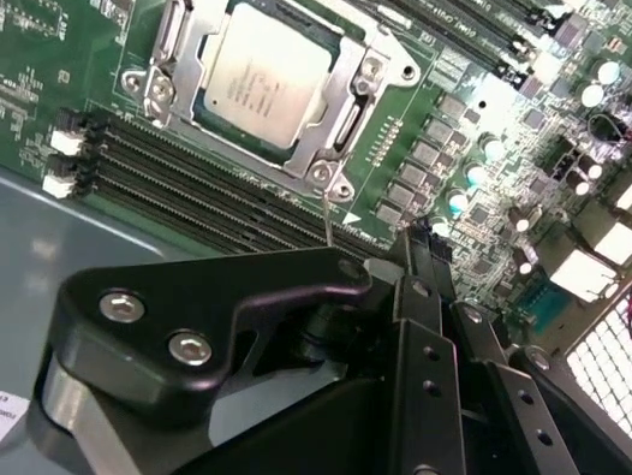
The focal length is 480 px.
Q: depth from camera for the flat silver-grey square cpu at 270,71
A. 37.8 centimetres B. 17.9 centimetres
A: B.
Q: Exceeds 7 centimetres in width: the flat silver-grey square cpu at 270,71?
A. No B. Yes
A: A.
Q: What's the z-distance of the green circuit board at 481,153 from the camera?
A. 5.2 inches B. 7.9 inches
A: B.
